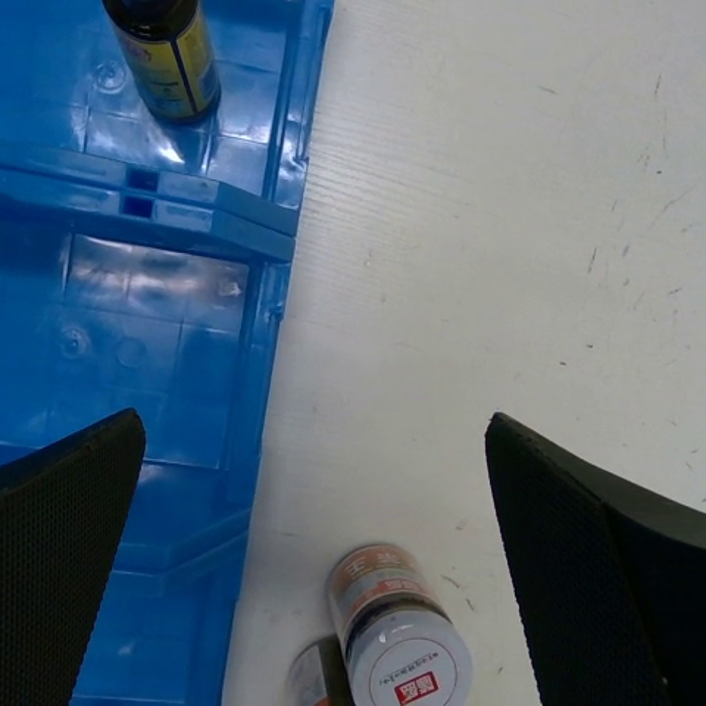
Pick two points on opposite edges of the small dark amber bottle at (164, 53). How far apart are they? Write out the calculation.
Actual size ≈ 3.7 cm
Edge pixels: (130, 67), (208, 36)
Size in the image = √((208 − 130)² + (67 − 36)²) = 84 px
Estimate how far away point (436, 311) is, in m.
0.361
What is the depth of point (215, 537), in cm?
27.0
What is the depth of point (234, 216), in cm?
24.1
